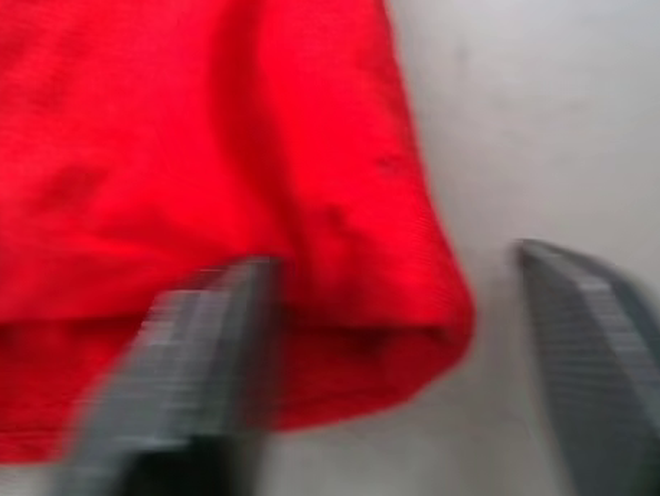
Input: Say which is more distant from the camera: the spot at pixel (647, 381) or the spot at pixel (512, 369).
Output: the spot at pixel (512, 369)
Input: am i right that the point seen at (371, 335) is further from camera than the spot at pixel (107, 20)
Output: no
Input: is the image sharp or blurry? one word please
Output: blurry
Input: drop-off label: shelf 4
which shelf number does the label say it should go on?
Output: it should go on shelf 4.
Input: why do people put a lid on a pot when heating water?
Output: it keeps the heat in so the water boils faster.
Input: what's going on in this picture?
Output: a gripper with two dark fingers is reaching around the corner of a red cloth lying on a pale grey surface.
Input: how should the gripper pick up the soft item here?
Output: pinch it gently by an edge
